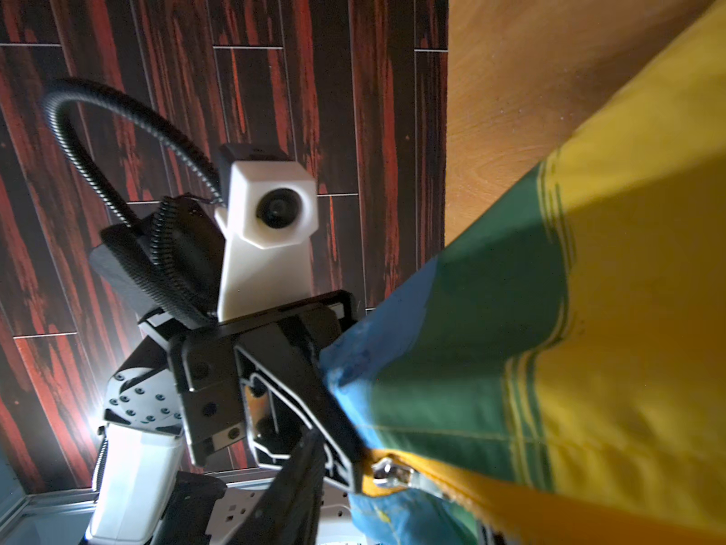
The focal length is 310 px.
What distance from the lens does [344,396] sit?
11.2cm

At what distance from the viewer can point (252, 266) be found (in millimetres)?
156

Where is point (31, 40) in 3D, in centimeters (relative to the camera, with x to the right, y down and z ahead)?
(-50.7, -33.6, 51.9)

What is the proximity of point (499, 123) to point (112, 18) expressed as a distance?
614mm

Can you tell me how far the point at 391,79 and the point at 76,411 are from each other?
0.90 meters

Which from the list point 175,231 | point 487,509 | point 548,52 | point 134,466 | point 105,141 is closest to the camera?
point 487,509

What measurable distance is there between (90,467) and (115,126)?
2.267 feet

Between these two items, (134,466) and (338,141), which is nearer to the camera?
(134,466)

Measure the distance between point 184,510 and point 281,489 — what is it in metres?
0.41

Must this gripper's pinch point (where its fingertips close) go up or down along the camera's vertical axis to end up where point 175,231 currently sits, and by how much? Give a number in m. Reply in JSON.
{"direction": "up", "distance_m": 0.073}

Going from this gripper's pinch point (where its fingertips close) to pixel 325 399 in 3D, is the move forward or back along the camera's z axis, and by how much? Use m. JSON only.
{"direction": "forward", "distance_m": 0.027}

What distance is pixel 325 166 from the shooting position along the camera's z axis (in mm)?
579

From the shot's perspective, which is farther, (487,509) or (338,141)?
(338,141)

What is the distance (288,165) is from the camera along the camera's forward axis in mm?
140

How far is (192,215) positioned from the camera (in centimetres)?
20.8

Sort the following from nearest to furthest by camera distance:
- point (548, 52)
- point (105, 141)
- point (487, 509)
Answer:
point (487, 509) → point (548, 52) → point (105, 141)

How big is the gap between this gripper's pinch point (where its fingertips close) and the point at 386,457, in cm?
0.8

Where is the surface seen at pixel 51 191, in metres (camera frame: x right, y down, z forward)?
(-0.534, -0.132, 0.578)

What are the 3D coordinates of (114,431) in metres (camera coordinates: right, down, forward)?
(-0.195, 0.117, 0.261)

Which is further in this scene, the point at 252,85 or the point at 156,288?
the point at 252,85

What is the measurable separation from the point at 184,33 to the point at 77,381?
661mm

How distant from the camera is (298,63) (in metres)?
0.53

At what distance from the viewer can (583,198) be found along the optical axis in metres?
0.08

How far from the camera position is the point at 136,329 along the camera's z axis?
25.75 inches

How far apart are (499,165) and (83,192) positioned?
687 mm

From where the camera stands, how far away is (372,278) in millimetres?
642

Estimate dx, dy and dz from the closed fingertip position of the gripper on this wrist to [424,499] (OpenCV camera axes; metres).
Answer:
(0.012, 0.020, 0.004)
